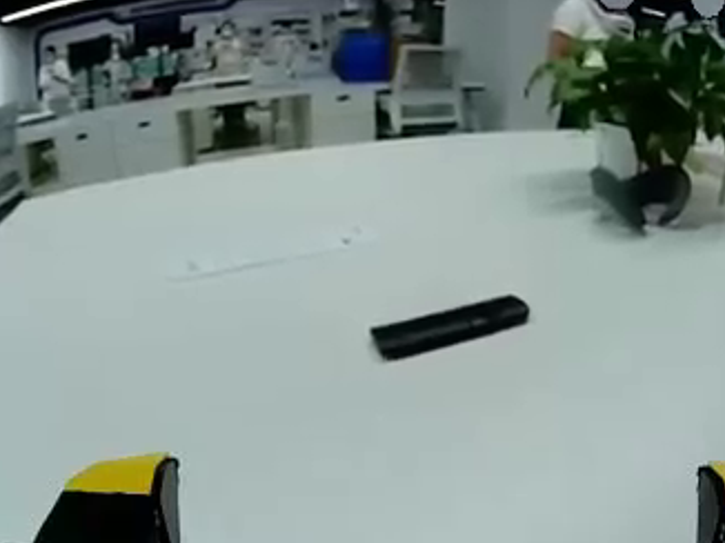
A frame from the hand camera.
<question>Find which of the point at (454, 96) and the point at (270, 18) lies farther from the camera.</question>
<answer>The point at (270, 18).</answer>
<question>In terms of distance to the camera, which is greater: the point at (74, 96) or the point at (276, 510)?</question>
<answer>The point at (74, 96).</answer>
<question>Is it the case that the point at (343, 497) is closer to the camera than the point at (101, 92)? (yes/no)</question>
<answer>Yes.</answer>
<question>How far is the point at (159, 32) from where the picture was taken?</question>
<answer>About 13.8 feet.</answer>
